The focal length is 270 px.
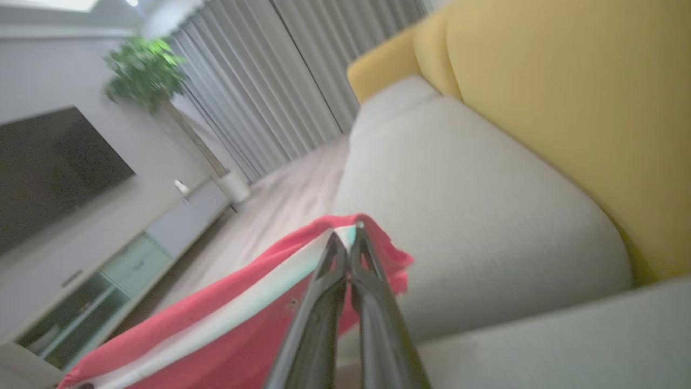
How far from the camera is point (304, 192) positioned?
7.917ft

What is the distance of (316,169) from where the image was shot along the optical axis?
2868 millimetres

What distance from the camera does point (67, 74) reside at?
7.370 ft

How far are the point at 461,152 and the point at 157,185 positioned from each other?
9.831ft

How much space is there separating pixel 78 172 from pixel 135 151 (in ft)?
2.087

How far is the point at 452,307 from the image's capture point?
0.448m

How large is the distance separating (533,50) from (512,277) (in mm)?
428

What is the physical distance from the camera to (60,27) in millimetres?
2288

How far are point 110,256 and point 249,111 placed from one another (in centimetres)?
248.9

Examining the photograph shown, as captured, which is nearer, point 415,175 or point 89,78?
point 415,175

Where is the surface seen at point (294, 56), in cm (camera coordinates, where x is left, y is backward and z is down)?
(62.5, -321.2, -194.6)

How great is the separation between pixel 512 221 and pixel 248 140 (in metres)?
3.919

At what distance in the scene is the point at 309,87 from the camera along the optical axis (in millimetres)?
3393

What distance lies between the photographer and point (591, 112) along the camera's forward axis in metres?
0.389

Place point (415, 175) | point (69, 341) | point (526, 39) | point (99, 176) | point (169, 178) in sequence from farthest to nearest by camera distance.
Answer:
point (169, 178) → point (99, 176) → point (69, 341) → point (415, 175) → point (526, 39)

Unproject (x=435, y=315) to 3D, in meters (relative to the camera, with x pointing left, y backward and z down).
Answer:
(-0.155, -0.459, 0.172)

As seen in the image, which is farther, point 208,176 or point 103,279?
point 208,176

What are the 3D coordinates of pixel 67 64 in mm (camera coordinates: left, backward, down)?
(2550, -2278, -1395)

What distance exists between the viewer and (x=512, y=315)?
420mm

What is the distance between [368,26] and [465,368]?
359.5cm

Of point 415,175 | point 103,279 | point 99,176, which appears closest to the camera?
point 415,175

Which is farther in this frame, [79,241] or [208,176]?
[208,176]

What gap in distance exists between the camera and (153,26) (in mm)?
3075
